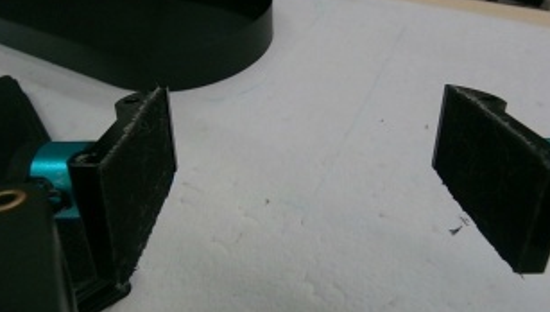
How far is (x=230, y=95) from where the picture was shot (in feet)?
0.845

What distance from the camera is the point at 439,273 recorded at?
16.5 cm

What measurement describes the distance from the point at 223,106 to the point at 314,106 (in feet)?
0.192

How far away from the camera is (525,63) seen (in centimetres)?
27.1

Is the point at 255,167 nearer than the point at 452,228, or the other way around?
the point at 452,228

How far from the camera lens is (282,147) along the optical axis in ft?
0.725

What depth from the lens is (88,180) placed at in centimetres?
7.2

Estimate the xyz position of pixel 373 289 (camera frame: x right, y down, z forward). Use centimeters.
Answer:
(4.0, 5.4, 16.1)

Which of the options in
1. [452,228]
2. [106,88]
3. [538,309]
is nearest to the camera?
[538,309]

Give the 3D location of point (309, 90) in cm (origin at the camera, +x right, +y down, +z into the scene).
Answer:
(2.3, -4.4, 25.8)

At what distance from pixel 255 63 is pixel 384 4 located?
0.146 meters

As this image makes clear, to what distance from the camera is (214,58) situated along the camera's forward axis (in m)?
0.255

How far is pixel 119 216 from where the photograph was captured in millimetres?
77

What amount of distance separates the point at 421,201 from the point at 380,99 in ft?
0.269

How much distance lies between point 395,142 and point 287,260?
9.5cm

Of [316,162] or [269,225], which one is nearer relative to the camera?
[269,225]

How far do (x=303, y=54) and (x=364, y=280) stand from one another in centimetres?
18.0

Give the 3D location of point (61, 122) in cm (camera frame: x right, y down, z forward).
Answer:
(-13.5, -2.1, 24.4)

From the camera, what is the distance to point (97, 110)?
25.1 centimetres

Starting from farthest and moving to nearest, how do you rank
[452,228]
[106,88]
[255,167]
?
[106,88]
[255,167]
[452,228]

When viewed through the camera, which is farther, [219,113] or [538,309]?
[219,113]

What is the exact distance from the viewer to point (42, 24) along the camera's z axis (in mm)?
343

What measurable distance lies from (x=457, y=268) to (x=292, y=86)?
14.8 centimetres
